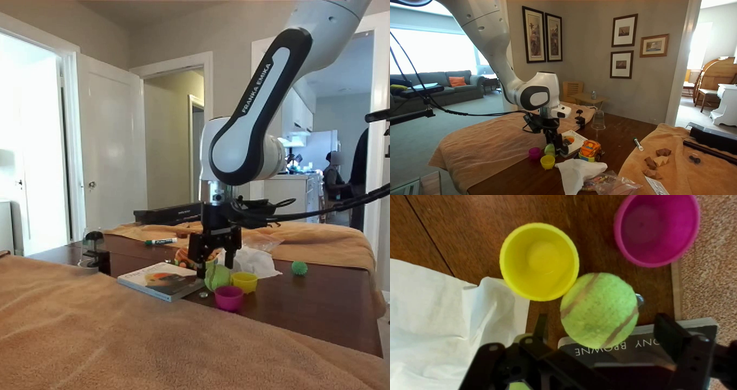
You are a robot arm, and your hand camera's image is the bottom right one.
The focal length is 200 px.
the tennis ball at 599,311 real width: 5.7 centimetres
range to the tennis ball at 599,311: 13.8 centimetres
